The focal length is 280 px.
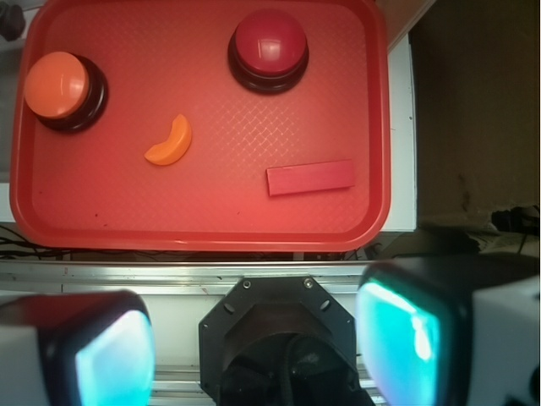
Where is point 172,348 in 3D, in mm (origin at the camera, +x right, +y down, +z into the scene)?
(-87, 146, 281)

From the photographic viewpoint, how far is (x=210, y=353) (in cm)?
25.8

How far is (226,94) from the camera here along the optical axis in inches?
11.70

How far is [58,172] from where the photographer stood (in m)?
0.288

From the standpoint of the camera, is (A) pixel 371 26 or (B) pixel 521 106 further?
(A) pixel 371 26

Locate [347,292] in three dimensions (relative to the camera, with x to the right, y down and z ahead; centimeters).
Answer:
(9.4, 8.8, 28.5)

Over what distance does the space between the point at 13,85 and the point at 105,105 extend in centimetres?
12.2

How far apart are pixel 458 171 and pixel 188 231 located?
1.011ft

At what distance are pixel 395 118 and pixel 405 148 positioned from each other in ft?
0.117

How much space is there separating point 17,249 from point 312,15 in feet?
1.388

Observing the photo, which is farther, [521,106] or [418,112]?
[418,112]

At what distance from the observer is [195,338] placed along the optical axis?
282mm

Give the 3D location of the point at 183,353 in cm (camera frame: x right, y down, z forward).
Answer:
(-7.6, 15.1, 28.2)

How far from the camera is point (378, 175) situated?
0.293 meters

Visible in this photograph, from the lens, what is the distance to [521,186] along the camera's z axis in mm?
237

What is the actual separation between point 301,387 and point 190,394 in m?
0.149

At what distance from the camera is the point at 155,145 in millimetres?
291

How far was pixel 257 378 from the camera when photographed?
0.191m

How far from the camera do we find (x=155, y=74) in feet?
0.971

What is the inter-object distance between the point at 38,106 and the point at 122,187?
0.115 m
